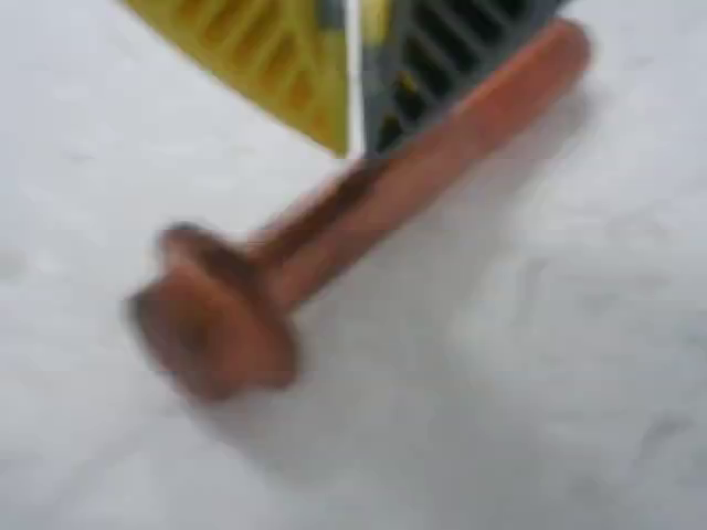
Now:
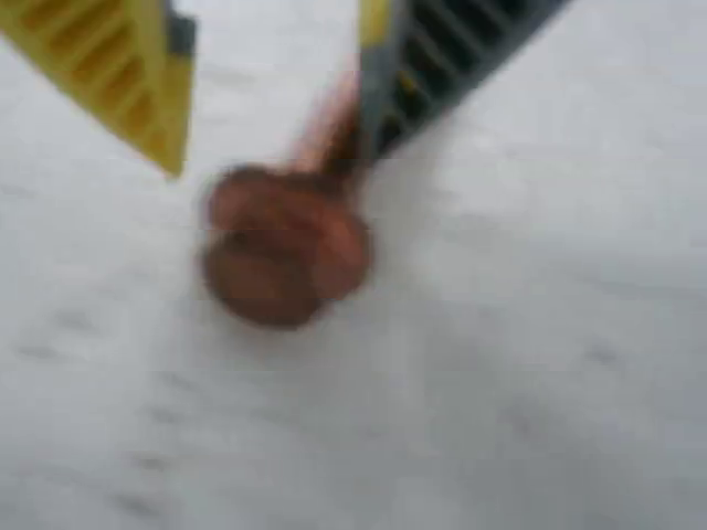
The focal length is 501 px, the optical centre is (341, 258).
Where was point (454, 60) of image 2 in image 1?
on the gripper
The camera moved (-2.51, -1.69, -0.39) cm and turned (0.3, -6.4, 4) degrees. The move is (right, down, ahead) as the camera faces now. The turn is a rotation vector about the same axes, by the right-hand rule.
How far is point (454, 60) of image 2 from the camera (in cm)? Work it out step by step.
Match in image 1: it moves with the camera, so can't triangulate
Depth ~ 7.6 cm
